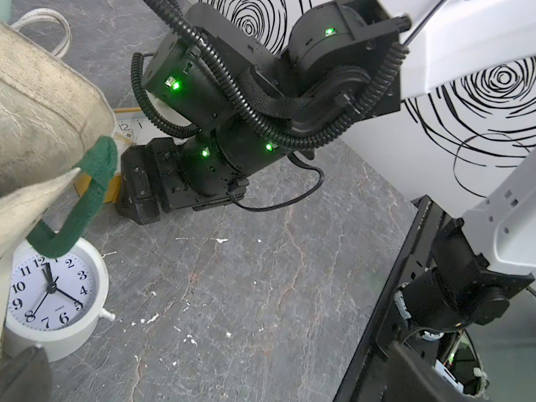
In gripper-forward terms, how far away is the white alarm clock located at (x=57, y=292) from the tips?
That'd be 15.0 cm.
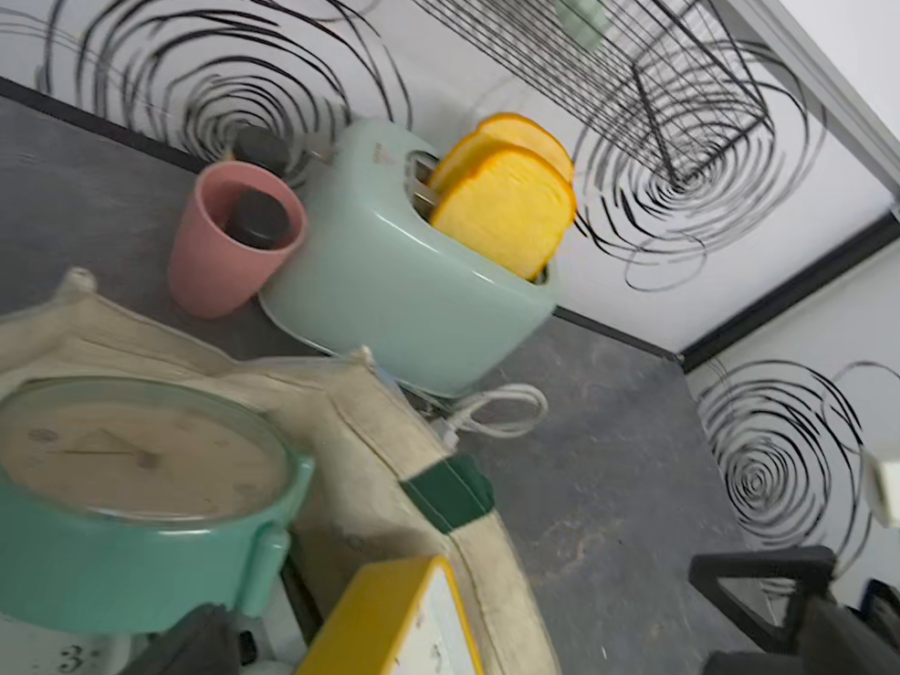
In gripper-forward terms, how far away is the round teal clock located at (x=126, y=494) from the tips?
That'd be 10.1 cm.
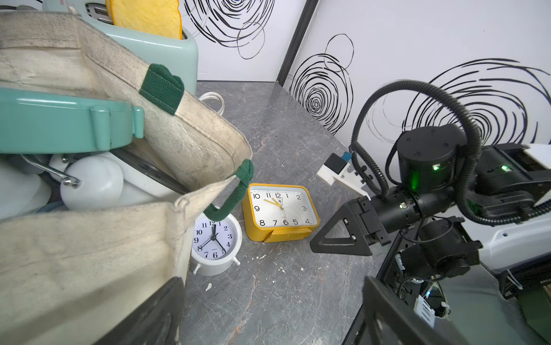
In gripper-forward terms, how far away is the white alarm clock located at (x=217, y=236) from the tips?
That'd be 16.8 cm.
